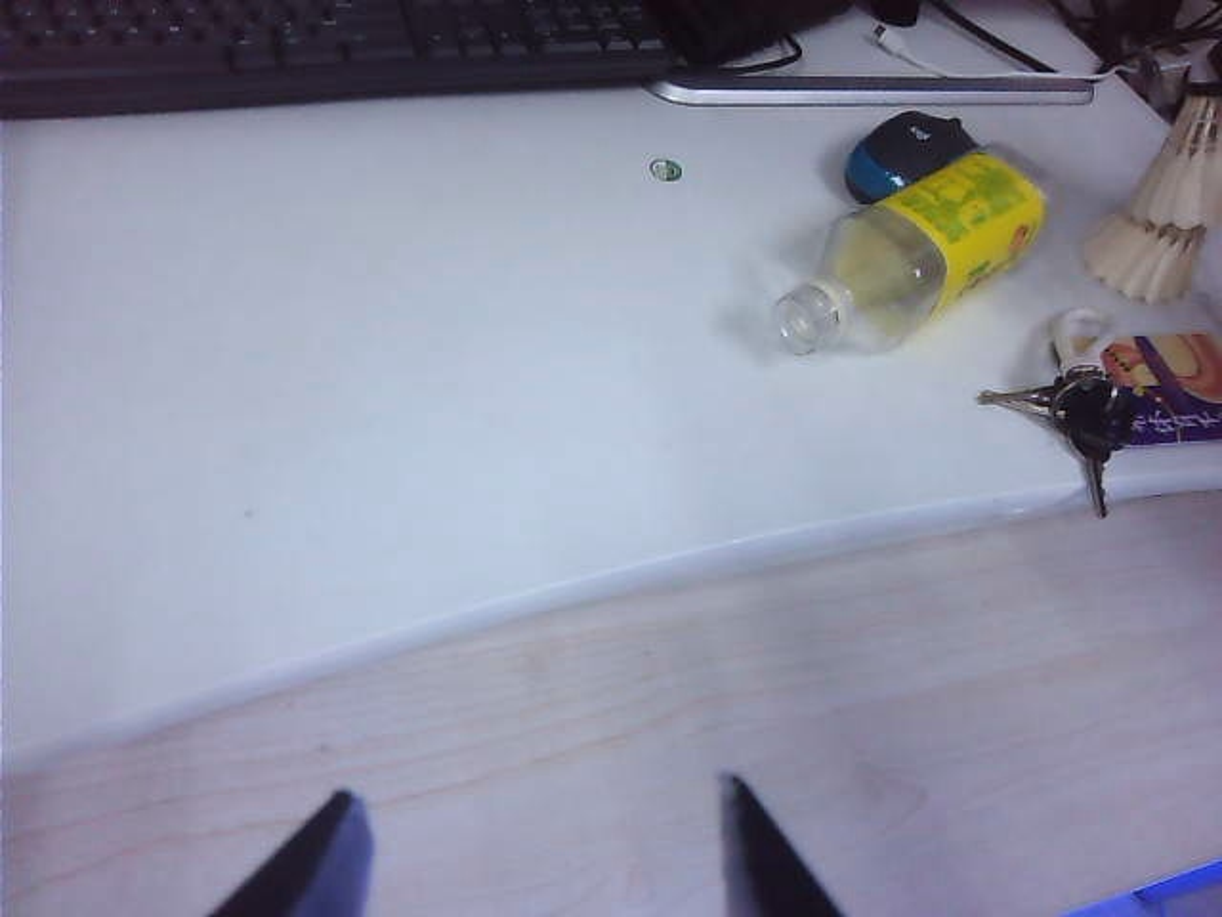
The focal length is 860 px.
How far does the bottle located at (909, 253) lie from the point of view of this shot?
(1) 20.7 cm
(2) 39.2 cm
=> (2)
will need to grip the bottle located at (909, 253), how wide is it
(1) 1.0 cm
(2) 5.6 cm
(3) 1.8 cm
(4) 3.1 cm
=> (2)
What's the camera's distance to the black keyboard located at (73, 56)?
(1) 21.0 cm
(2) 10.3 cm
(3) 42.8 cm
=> (3)
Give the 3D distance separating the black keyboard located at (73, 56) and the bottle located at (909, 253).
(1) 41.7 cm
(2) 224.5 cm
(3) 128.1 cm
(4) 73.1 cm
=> (1)
